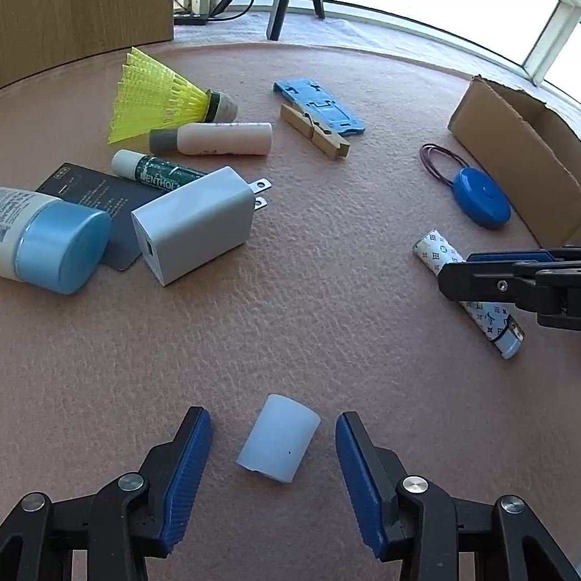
Q: A box must be placed so both the small white cylinder @ (276, 446) and the dark card @ (78, 184) are to its right in the image. Which one should it sit just beside, the dark card @ (78, 184) or the small white cylinder @ (276, 446)?
A: The dark card.
Q: In a horizontally flipped copy of this photo, which side would the small white cylinder @ (276, 446) be on compared with the dark card @ (78, 184), right or left?
A: Left.
